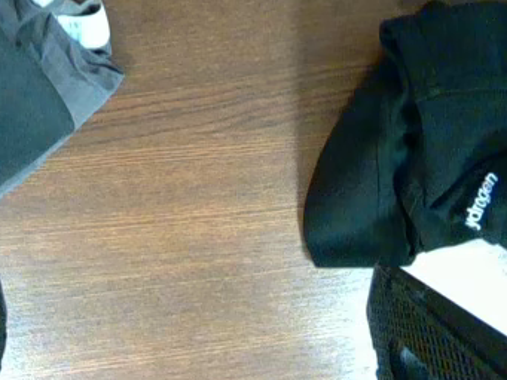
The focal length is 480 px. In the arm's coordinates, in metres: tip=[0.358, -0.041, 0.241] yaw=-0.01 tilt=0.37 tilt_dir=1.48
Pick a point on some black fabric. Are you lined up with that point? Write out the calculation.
Black fabric: at (497, 140)
Where the gripper would land: (178, 136)
Offset right in the image ≈ 0.197 m
Offset up in the image ≈ 0.005 m
Image right, in the arm's axes = (cos(yaw), sin(yaw)) = (cos(-0.01), sin(-0.01)) = (1.000, -0.010)
Image up, in the arm's axes = (-sin(yaw), cos(yaw)) = (0.010, 1.000)
Move = offset right × image right + offset up × image up = 0.197 × (1.000, -0.010) + 0.005 × (0.010, 1.000) = (0.197, 0.003) m
Target = tip + move = (0.358, -0.041) + (0.197, 0.003) = (0.555, -0.038) m
Distance to move = √(0.197² + 0.003²) = 0.197 m
Lined up (within 0.02 m)? 0.197 ≥ 0.02, so no
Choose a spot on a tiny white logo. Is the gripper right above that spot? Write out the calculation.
Tiny white logo: at (483, 195)
Where the gripper would land: (178, 136)
Offset right in the image ≈ 0.194 m
Offset up in the image ≈ -0.031 m
Image right, in the arm's axes = (cos(yaw), sin(yaw)) = (cos(-0.01), sin(-0.01)) = (1.000, -0.010)
Image up, in the arm's axes = (-sin(yaw), cos(yaw)) = (0.010, 1.000)
Move = offset right × image right + offset up × image up = 0.194 × (1.000, -0.010) + (-0.031) × (0.010, 1.000) = (0.194, -0.033) m
Target = tip + move = (0.358, -0.041) + (0.194, -0.033) = (0.552, -0.074) m
Distance to move = √(0.194² + (-0.033)²) = 0.197 m
Lined up (within 0.02 m)? 0.197 ≥ 0.02, so no
